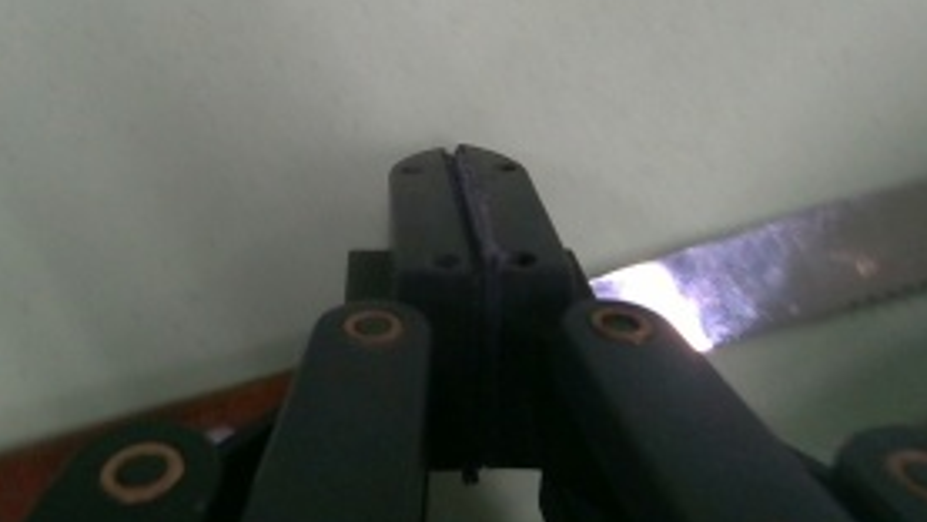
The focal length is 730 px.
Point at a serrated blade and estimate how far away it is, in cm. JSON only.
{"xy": [828, 245], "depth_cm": 10.7}
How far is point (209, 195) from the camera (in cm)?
11.7
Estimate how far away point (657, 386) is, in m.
0.06
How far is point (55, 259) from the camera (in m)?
0.12
